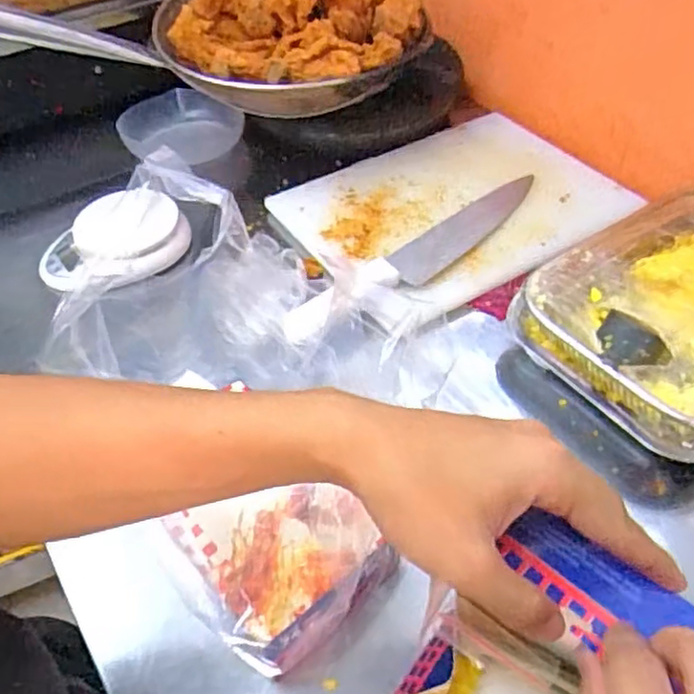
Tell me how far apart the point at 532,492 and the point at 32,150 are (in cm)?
80.2

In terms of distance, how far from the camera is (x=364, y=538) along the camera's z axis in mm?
415

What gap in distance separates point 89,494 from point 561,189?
60.9 cm

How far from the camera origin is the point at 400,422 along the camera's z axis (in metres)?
0.28

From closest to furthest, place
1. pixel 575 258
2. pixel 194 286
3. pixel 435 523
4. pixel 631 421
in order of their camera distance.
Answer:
pixel 435 523 < pixel 631 421 < pixel 575 258 < pixel 194 286

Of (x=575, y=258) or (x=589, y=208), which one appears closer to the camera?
(x=575, y=258)

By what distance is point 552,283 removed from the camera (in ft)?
1.84

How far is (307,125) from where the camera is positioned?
2.629ft

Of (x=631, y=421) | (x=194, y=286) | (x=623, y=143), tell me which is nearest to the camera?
(x=631, y=421)

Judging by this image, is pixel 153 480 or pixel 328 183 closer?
pixel 153 480

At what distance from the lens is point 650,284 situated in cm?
57.3

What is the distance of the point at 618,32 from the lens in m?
0.69

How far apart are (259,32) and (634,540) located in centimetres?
65.1

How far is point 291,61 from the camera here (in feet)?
2.20

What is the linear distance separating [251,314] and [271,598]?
28.0cm

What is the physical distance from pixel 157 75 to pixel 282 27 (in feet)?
0.61

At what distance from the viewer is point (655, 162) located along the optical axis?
716 millimetres

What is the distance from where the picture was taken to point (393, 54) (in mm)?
695

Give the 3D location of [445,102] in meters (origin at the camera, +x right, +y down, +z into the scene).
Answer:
(0.124, -0.305, 0.818)

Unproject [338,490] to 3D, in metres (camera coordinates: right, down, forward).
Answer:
(-0.005, 0.096, 0.438)

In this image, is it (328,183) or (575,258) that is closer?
(575,258)

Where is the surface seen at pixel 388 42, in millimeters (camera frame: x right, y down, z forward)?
(44, -321, 690)

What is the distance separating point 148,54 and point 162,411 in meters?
0.53
